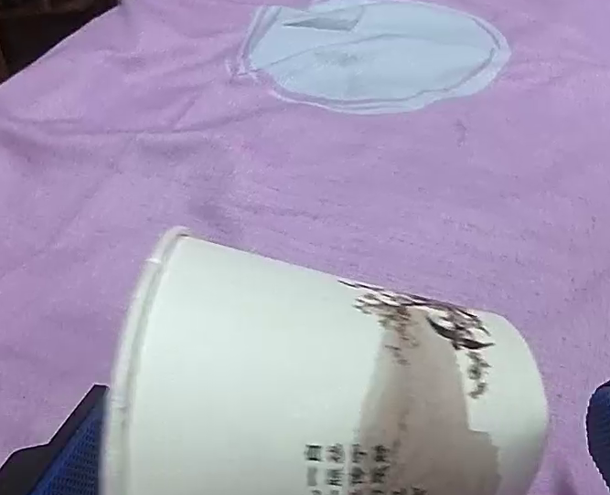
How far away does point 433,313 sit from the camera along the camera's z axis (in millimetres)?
117

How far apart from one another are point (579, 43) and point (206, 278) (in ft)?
0.991

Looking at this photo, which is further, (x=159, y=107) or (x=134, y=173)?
(x=159, y=107)

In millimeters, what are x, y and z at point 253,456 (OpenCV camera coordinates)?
(-9, 35, 89)

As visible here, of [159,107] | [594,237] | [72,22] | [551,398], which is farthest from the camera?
[72,22]

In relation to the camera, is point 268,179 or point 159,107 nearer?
point 268,179

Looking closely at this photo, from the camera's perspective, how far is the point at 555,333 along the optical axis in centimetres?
15.8

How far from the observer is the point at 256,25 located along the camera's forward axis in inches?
13.05

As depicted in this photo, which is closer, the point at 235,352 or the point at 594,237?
the point at 235,352

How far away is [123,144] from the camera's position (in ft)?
0.796

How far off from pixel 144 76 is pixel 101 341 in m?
0.178

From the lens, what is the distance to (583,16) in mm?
334

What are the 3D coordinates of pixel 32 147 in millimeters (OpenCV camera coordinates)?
(-131, -46, 244)

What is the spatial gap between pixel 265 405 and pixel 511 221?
0.449 ft

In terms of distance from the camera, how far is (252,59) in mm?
297

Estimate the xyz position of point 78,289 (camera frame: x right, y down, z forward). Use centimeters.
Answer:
(-7.6, 1.4, 17.9)

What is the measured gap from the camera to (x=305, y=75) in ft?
0.924

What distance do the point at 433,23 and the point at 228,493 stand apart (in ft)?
1.028

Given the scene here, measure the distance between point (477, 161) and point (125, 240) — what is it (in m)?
0.142

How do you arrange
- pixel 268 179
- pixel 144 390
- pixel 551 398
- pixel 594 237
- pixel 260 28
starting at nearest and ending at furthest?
pixel 144 390
pixel 551 398
pixel 594 237
pixel 268 179
pixel 260 28

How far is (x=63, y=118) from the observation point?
262 millimetres

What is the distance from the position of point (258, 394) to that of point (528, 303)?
0.109 m

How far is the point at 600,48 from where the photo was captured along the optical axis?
0.295 meters
